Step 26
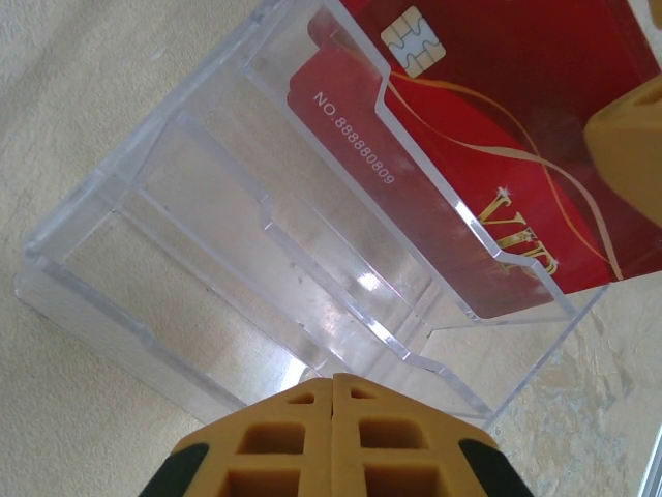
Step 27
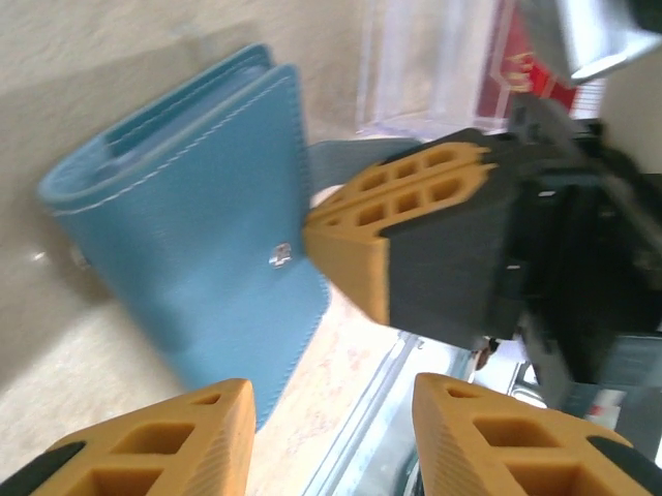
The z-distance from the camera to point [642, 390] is 0.10 m.
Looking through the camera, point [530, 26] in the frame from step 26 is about 0.07 m away.
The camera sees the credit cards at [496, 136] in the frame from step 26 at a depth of 0.08 m.
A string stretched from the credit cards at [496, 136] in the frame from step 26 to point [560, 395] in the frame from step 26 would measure 0.16 m.
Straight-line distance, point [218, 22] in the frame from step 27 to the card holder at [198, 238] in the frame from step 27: 0.06 m.
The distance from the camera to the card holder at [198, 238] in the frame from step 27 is 0.10 m.
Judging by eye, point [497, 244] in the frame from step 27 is 0.11 m from the camera.
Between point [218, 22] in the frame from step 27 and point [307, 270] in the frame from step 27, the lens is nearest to point [218, 22] in the frame from step 27.
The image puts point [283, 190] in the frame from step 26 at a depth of 0.13 m.
